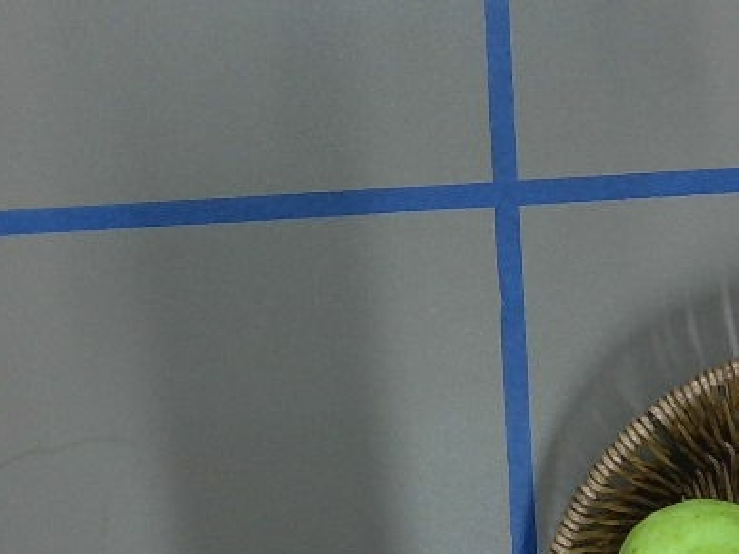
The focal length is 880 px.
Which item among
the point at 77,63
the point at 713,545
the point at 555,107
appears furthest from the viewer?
the point at 77,63

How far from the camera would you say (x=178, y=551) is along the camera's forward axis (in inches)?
14.62

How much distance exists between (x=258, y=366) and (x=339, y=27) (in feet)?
0.46

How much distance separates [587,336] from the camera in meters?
0.34

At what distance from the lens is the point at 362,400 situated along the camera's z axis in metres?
0.36

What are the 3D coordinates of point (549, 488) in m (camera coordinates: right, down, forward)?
(0.072, 0.084, 0.350)

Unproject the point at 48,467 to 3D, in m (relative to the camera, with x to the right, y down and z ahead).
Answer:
(-0.129, 0.076, 0.376)

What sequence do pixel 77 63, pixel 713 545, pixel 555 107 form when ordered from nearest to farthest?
pixel 713 545 → pixel 555 107 → pixel 77 63

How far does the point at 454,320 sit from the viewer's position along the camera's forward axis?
1.155 ft

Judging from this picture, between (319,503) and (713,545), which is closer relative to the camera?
(713,545)

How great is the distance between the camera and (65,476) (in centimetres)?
37.6

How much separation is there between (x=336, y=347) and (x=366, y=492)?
59mm

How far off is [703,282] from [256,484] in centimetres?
19.7

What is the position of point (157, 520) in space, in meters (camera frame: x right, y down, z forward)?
(-0.085, 0.098, 0.372)

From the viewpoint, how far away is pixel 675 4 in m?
0.33

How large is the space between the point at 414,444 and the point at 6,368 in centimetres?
16.8

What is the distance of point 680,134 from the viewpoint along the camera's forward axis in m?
0.34

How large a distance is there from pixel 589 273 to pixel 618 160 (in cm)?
4.6

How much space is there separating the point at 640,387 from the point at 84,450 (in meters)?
0.23

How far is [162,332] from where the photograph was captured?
36.7 centimetres

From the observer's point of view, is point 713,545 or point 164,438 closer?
point 713,545

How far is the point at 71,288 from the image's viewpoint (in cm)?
37.1
